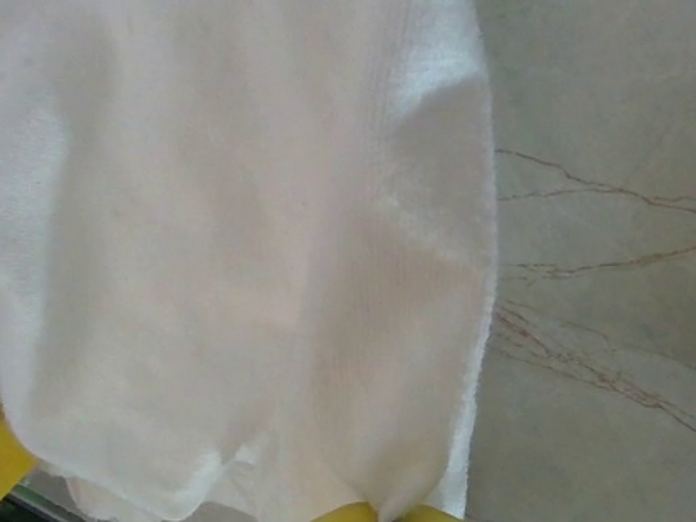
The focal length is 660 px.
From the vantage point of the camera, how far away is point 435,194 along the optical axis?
9.3cm

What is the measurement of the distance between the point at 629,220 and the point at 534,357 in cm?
3.0

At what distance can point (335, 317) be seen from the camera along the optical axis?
0.105 metres

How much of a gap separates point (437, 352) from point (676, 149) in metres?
0.042

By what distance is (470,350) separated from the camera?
9.5cm

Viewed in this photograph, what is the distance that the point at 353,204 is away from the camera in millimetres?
96

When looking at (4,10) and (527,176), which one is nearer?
(527,176)

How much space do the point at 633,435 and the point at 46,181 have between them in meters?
0.125

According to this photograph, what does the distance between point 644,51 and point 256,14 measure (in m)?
0.058

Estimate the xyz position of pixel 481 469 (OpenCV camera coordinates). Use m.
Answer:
(0.026, 0.041, 0.127)

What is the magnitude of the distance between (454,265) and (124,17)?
0.076m

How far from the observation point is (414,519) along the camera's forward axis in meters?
0.083

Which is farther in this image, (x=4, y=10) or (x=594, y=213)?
(x=4, y=10)

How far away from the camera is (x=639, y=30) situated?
0.076m

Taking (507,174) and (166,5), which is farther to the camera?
(166,5)

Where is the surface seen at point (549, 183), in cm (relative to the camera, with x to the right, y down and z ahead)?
(2.8, -1.1, 9.1)

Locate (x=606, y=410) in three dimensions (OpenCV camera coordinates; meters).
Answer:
(0.042, 0.024, 0.102)

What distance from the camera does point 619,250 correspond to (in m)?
0.089

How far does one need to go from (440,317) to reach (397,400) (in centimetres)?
1.5

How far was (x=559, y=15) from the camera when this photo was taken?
81 millimetres

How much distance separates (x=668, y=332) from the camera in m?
0.090
